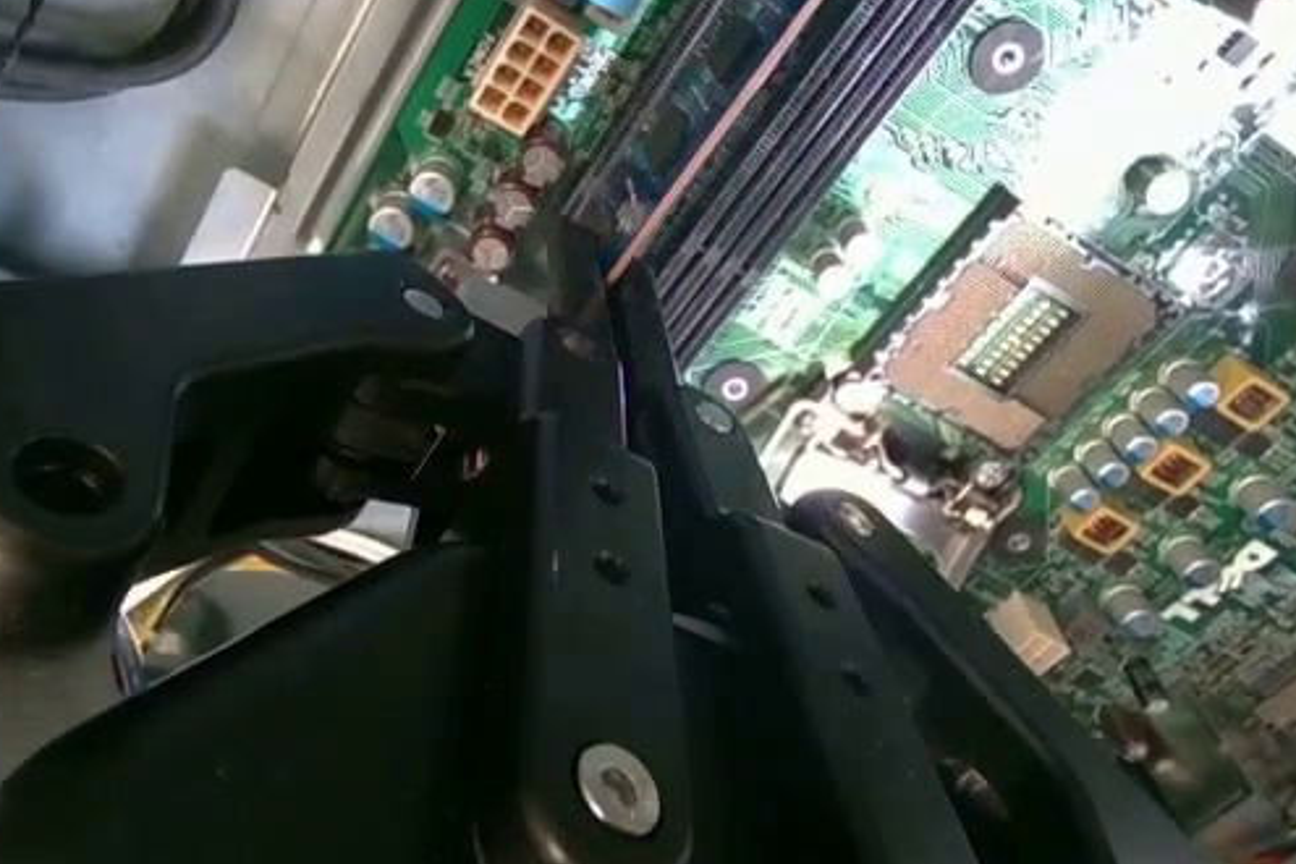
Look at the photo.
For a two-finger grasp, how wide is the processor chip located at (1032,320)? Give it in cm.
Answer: 3.9 cm
